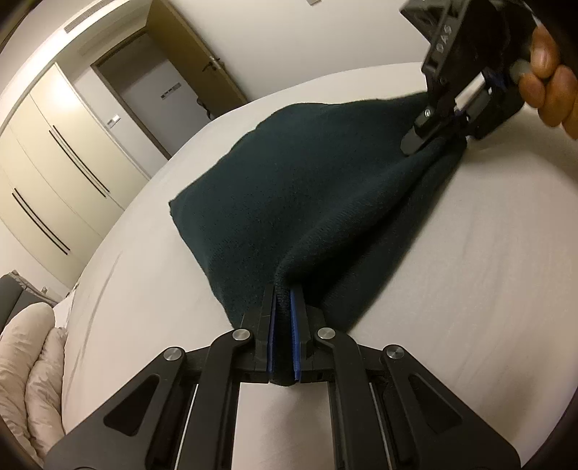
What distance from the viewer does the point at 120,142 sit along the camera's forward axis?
79.00 inches

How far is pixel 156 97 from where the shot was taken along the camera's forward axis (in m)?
2.612

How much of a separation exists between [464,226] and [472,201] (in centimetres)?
2.4

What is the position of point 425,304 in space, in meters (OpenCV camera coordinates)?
(0.079, 0.037, 0.102)

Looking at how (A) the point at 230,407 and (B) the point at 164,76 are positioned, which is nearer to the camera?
(A) the point at 230,407

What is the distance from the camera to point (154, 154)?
7.725ft

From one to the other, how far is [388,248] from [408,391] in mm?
92

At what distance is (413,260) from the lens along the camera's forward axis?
12.3 centimetres

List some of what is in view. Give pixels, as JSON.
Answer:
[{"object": "door", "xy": [189, 51]}]

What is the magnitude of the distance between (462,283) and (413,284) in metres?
0.032

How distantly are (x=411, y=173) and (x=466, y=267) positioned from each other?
2.83 inches

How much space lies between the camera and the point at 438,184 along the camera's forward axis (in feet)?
0.445

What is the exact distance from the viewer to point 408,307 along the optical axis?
0.106m

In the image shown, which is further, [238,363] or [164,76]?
[164,76]

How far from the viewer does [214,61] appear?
5.654ft

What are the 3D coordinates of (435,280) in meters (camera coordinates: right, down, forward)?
(0.088, 0.025, 0.107)

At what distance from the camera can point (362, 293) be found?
12.0 centimetres
